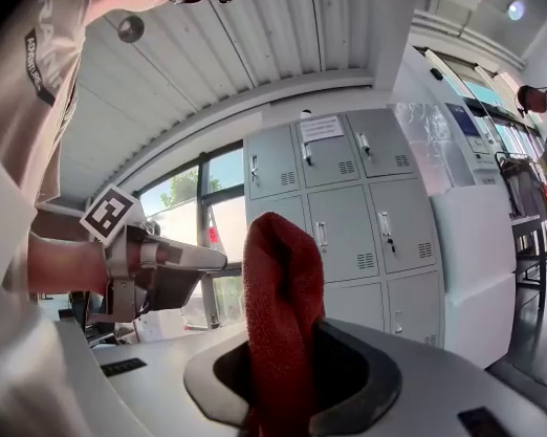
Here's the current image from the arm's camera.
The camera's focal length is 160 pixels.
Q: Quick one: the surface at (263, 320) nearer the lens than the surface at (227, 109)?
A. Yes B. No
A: A
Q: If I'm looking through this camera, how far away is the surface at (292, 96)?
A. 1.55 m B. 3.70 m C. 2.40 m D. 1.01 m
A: A
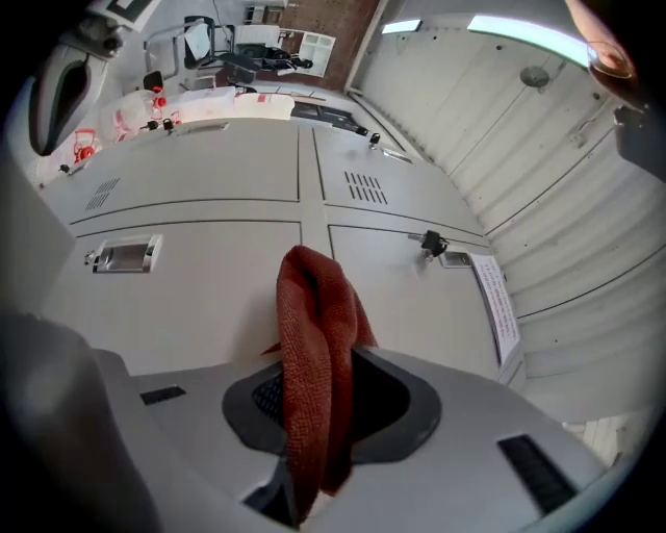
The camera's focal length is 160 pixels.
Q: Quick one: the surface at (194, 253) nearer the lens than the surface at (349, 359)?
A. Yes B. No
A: B
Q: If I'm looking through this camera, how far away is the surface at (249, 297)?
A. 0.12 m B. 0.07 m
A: A
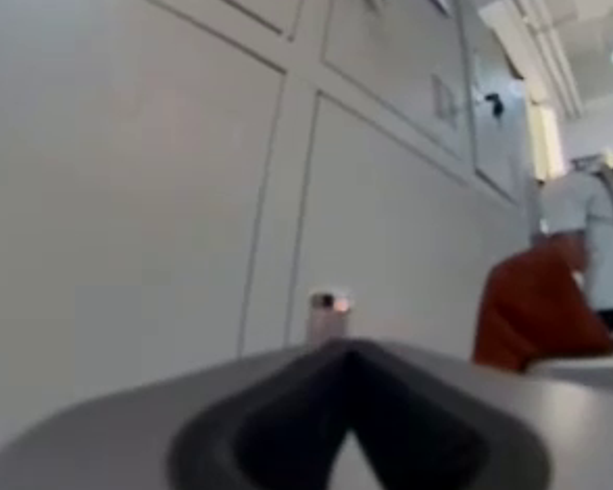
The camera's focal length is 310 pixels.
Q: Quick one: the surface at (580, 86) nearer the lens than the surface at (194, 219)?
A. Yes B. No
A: B
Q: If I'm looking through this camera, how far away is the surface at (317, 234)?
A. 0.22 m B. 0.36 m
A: A
